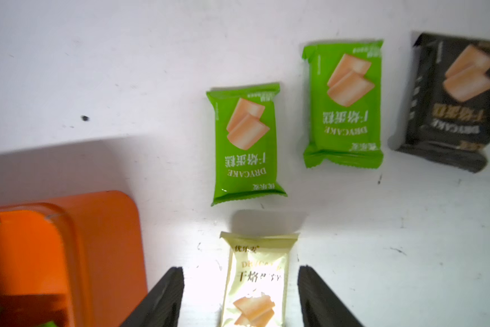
If this image were a map with north pointing up, which of the black cookie packet at 459,77 or the pale yellow packet at 256,290 would lie further north? the black cookie packet
Suppose the black cookie packet at 459,77 gets packed so it sits right over the pale yellow packet at 256,290. In the photo, does the black cookie packet at 459,77 move right or left? left
If you covered the left half of this photo with your hand, would most of the black cookie packet at 459,77 still be visible? yes
Suppose the photo fades out column by column, beginning on the left. Is the orange storage box at 71,274 gone before the middle of the picture? yes
